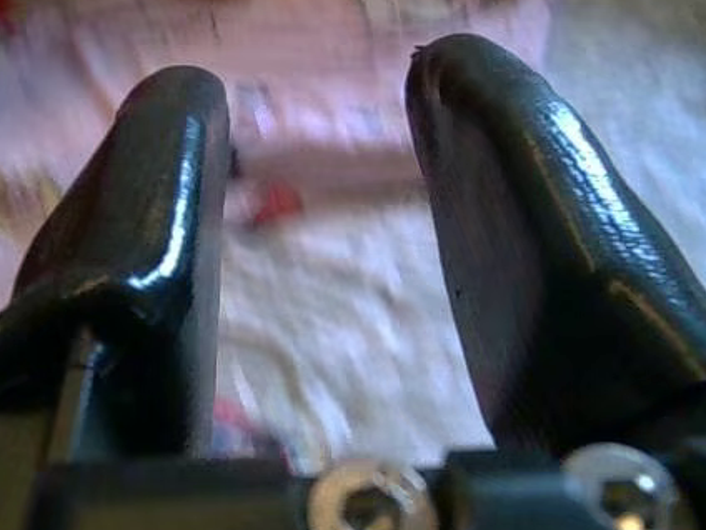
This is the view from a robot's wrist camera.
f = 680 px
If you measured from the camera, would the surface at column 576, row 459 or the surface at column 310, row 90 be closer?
the surface at column 576, row 459
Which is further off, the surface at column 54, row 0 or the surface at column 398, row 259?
the surface at column 54, row 0
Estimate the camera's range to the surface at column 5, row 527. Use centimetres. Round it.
6 cm
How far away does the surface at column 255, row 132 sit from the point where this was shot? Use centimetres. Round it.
61 cm
